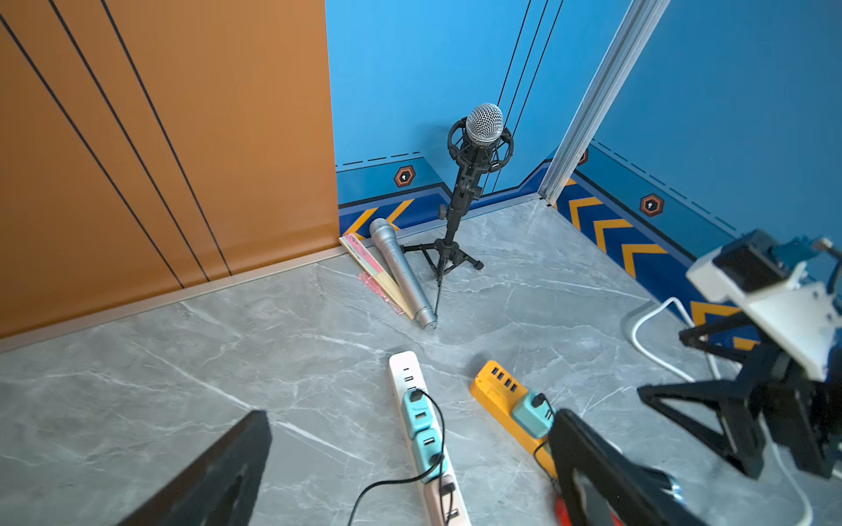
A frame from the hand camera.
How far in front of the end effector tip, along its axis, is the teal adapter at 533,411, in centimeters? Looks like 17.3 centimeters.
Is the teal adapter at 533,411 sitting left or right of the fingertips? right
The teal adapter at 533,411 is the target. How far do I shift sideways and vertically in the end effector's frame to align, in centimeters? It's 14.5 centimeters to the right and 22.2 centimeters down in the gripper's frame.
